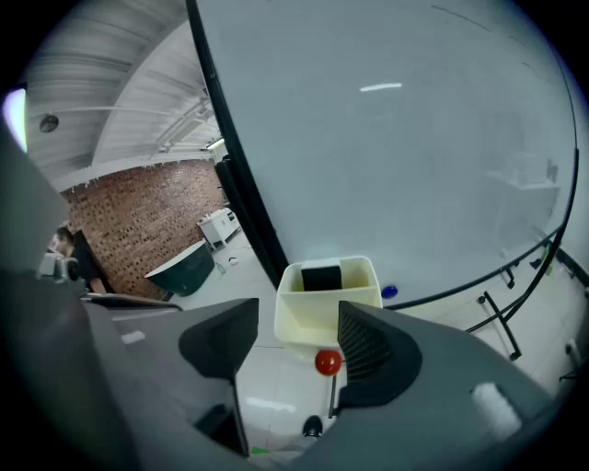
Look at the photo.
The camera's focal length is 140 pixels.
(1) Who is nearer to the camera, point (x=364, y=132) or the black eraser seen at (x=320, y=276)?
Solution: point (x=364, y=132)
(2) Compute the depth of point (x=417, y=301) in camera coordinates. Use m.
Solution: 0.201 m
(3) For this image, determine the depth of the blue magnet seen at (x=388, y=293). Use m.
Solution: 0.198 m
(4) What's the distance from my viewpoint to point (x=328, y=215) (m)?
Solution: 0.166 m
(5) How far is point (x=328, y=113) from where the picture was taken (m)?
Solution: 0.111 m
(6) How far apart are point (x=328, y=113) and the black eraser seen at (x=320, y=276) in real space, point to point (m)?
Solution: 0.195 m
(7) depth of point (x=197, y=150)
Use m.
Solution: 2.683 m
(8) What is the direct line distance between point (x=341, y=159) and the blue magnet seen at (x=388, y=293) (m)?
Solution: 0.221 m
